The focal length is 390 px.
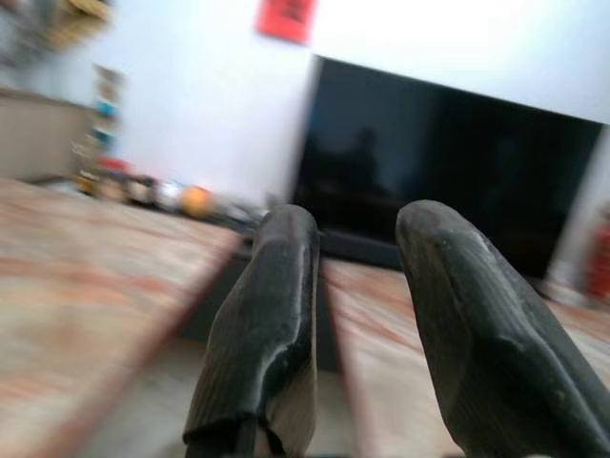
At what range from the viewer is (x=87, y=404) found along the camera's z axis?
0.28 m

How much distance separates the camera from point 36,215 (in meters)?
0.80

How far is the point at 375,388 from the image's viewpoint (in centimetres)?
43.2

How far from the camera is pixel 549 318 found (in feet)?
0.28

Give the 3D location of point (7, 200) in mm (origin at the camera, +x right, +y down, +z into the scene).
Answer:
(-647, -51, 836)

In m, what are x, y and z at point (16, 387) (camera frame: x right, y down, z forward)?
(-0.208, 0.118, 0.278)

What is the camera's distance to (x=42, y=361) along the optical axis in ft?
1.03

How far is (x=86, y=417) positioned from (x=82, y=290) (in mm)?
236

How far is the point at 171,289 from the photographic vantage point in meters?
0.55

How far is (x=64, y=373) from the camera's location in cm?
30.6

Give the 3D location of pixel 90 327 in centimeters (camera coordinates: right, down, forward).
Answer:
(-21.6, 10.4, 38.6)

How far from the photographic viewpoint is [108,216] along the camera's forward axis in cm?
88.1

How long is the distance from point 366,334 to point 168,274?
1.068 feet

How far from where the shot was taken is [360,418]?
1.198ft
